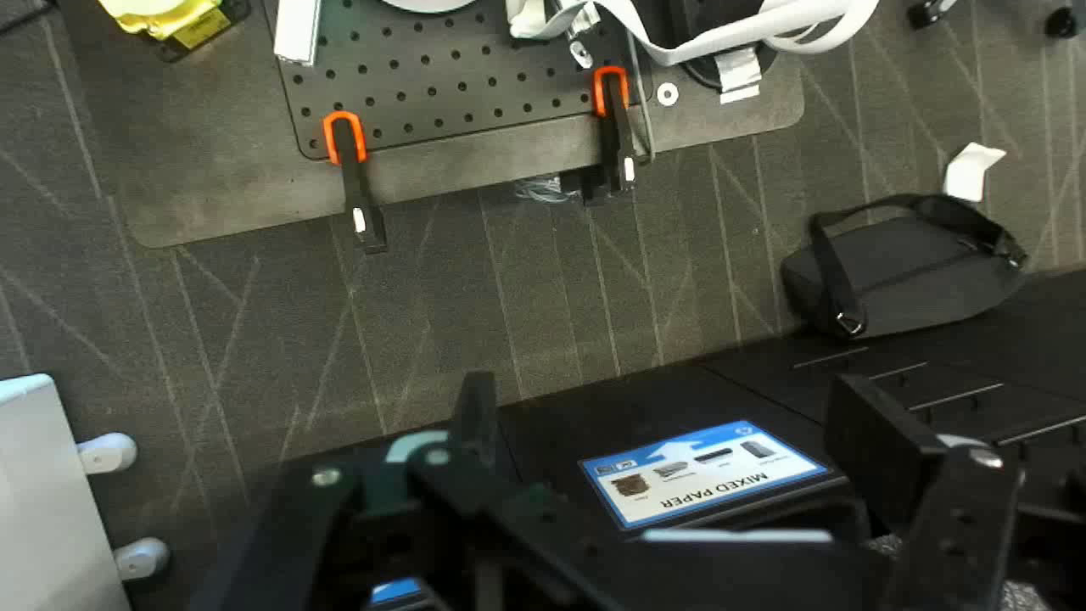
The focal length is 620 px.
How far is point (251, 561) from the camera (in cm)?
8.8
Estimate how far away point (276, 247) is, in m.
1.247
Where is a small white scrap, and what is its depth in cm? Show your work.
Location: (974, 172)
Edges: (949, 159), (985, 178)
Size in the image = sqrt((985 - 949)^2 + (178 - 159)^2) = 41 px
Actual size ≈ 10.2 cm
Depth = focal length * actual size / size in the image = 620 * 10.2 / 41 = 154.2 cm
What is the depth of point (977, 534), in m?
0.088
